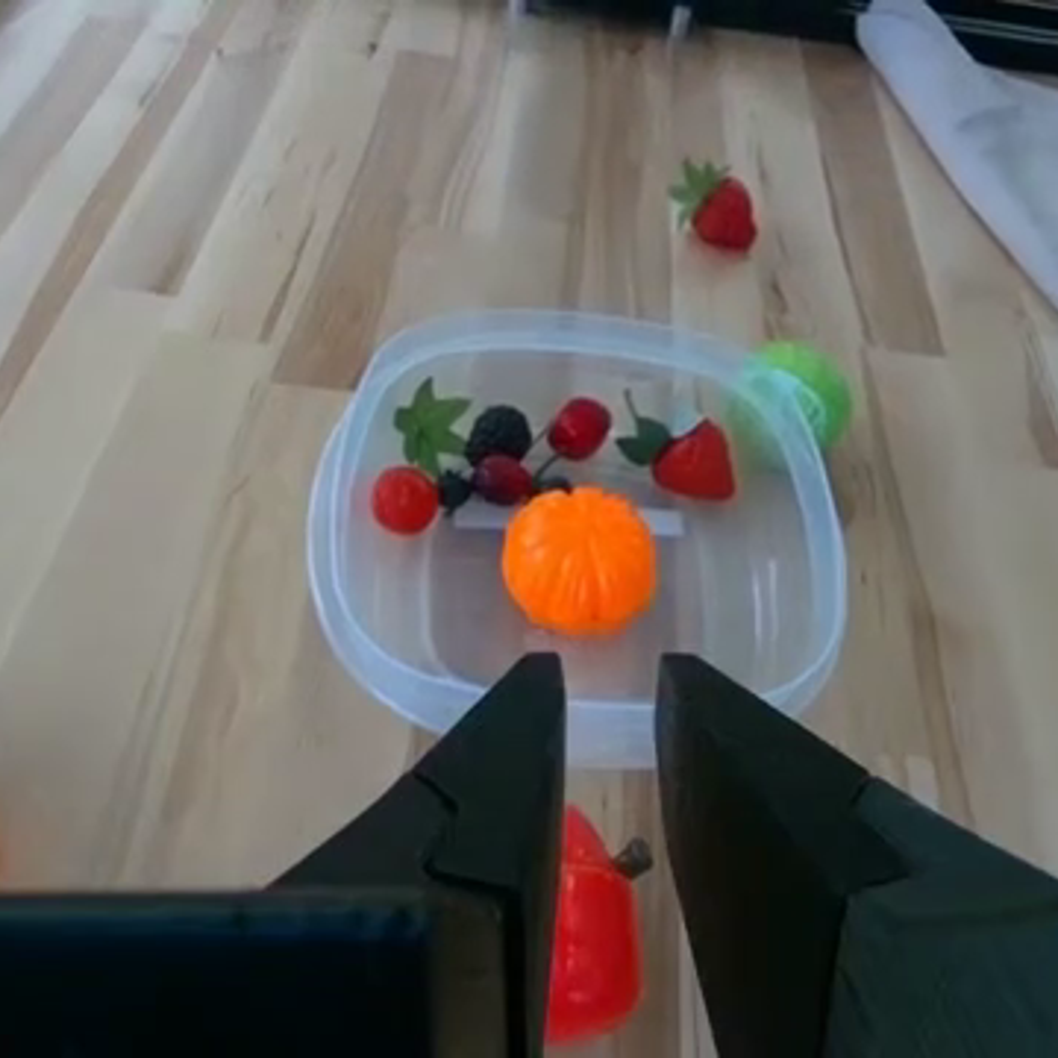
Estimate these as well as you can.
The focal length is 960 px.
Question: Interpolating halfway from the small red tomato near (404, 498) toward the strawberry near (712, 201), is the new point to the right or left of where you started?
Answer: Right

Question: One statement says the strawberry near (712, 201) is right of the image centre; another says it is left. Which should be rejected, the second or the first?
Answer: The second

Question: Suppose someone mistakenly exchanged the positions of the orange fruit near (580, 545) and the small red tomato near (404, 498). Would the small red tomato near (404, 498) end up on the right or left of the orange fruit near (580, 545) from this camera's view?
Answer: Right

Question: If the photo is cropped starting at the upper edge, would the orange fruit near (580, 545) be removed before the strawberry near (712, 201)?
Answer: No

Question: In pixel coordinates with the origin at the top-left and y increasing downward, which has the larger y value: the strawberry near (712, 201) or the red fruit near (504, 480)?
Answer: The red fruit

